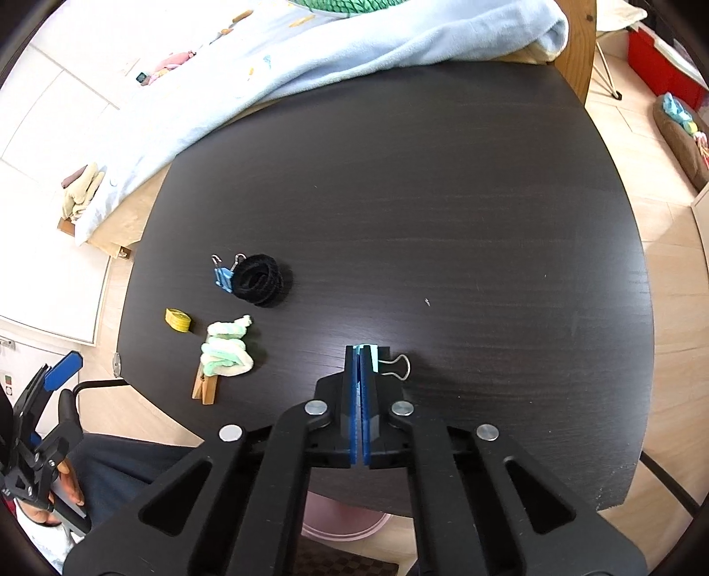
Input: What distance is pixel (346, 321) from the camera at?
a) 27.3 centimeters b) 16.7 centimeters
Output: b
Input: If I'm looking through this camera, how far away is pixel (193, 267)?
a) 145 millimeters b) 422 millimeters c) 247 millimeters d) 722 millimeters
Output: c
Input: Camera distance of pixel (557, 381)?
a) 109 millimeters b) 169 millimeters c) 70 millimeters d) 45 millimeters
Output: a
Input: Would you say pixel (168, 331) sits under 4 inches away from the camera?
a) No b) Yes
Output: a
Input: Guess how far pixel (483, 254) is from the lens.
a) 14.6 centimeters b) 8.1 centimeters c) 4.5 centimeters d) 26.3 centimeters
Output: a
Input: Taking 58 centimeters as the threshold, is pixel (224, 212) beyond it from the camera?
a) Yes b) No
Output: b
